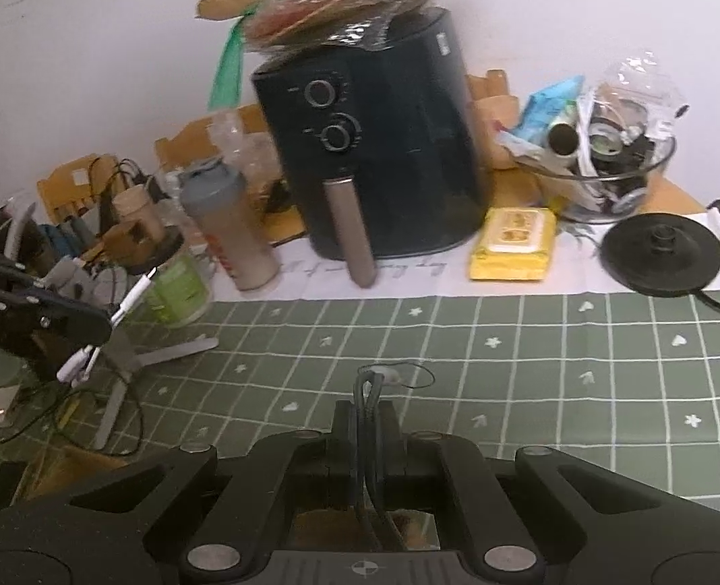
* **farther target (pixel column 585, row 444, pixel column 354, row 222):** pixel column 354, row 222
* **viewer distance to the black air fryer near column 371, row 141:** 55 cm
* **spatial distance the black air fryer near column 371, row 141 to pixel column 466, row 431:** 33 cm
